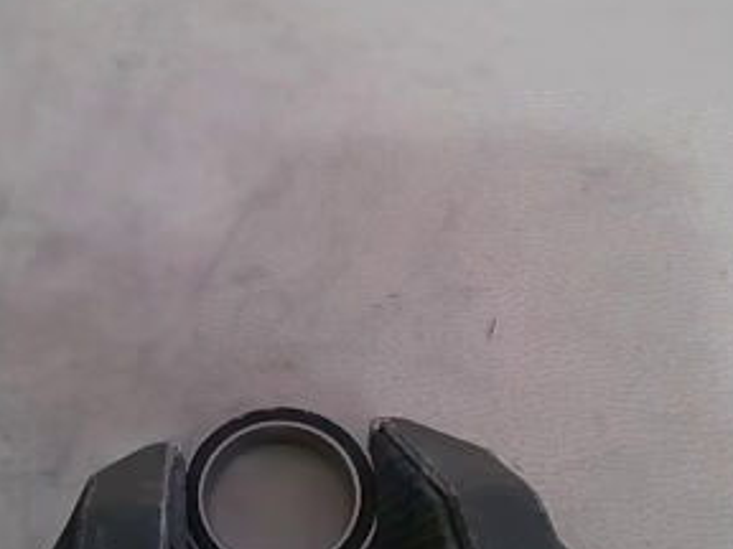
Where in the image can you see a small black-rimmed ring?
(281,507)

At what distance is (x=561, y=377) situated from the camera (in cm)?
11.2

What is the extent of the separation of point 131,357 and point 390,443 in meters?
0.033

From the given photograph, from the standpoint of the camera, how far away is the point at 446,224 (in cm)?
12.2

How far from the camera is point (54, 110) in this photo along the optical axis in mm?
129

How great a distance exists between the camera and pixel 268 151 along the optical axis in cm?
12.7

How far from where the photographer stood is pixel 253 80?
5.23 inches

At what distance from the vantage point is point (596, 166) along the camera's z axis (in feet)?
0.417

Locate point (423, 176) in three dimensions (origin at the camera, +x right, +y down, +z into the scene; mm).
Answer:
(6, -12, 126)

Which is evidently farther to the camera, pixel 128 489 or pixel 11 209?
pixel 11 209

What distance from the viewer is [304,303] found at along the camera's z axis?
11.6 centimetres

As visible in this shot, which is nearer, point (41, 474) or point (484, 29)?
point (41, 474)

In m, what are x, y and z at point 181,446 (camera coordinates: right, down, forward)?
(-0.019, 0.018, 0.104)

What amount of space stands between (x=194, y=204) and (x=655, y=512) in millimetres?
62

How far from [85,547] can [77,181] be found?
61 millimetres

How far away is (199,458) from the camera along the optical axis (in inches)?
3.91

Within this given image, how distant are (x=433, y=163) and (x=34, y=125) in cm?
5.1
